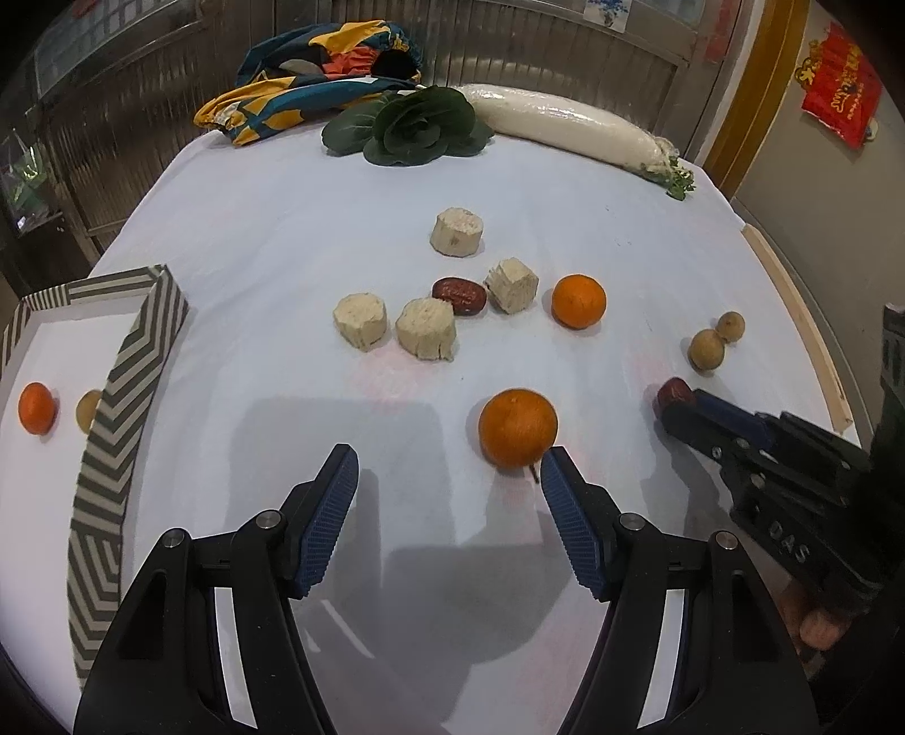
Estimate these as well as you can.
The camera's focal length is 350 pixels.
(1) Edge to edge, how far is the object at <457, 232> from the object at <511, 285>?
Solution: around 0.034 m
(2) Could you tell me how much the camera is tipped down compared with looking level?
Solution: around 57°
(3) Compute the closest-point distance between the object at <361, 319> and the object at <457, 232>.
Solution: around 0.064 m
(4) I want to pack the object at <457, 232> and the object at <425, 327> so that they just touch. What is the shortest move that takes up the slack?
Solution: around 0.056 m
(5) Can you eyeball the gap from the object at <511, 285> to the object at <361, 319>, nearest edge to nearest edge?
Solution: around 0.058 m
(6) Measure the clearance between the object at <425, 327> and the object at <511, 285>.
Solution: around 0.030 m
